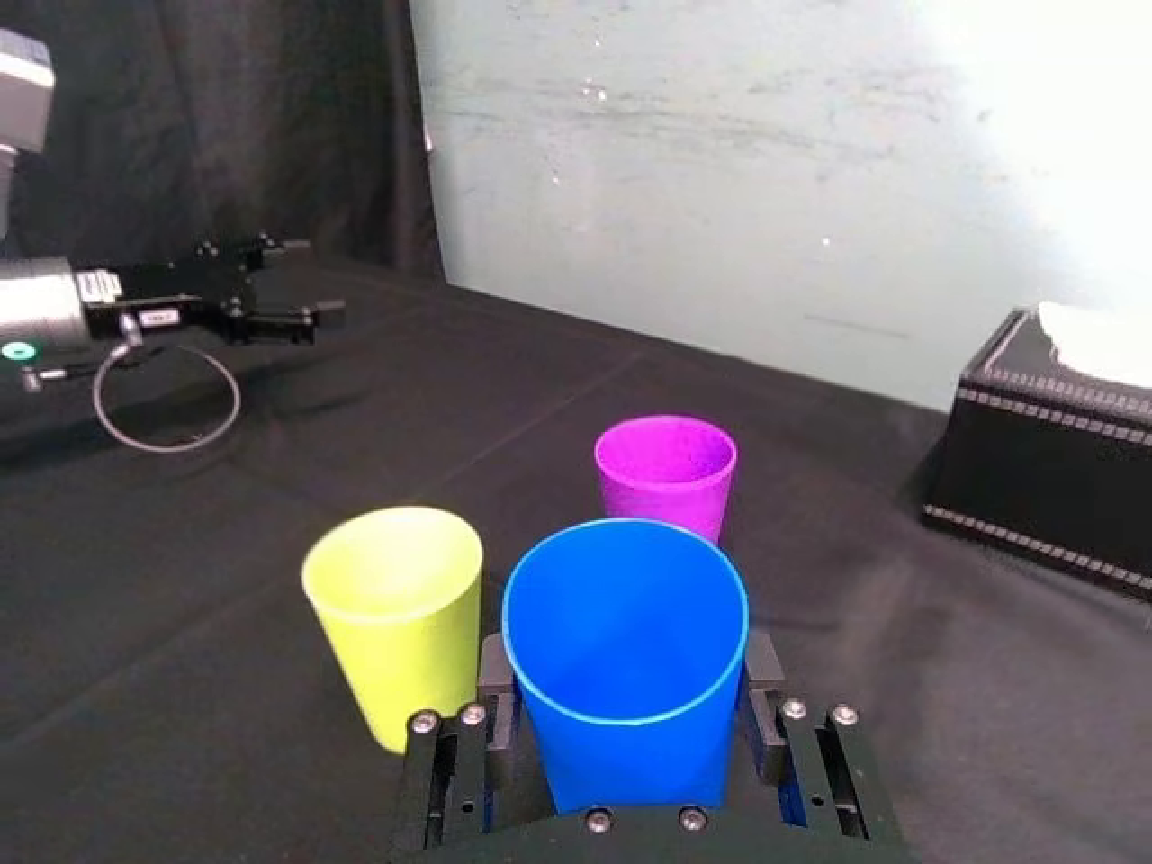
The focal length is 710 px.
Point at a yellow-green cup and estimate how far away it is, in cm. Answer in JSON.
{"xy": [393, 575], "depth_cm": 28.8}
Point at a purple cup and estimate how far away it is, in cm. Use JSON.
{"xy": [666, 467], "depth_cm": 35.8}
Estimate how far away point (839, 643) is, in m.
0.326
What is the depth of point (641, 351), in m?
0.625
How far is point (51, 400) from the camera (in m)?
0.554
